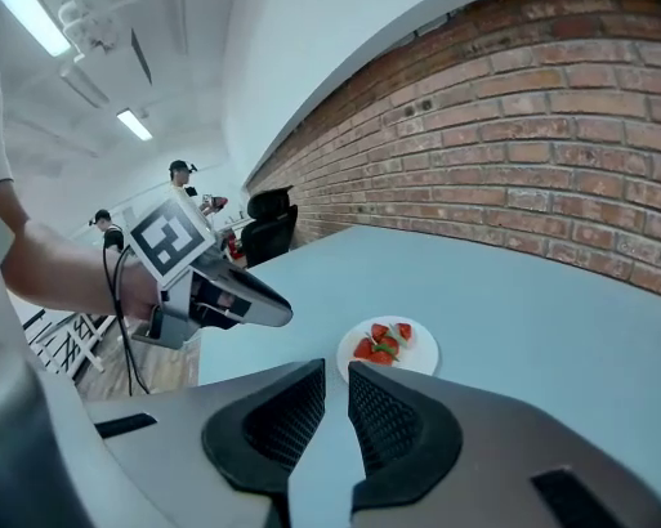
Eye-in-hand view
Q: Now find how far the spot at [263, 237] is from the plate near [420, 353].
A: ~102.0 cm
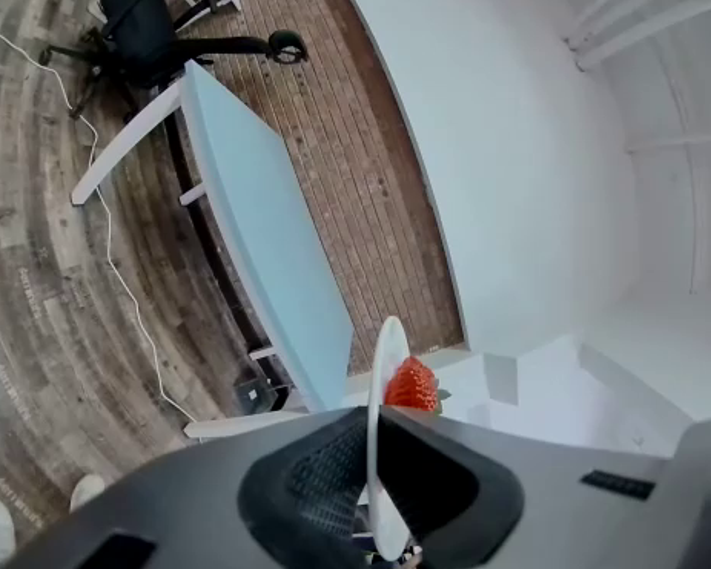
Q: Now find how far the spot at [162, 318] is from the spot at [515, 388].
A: ~198.3 cm
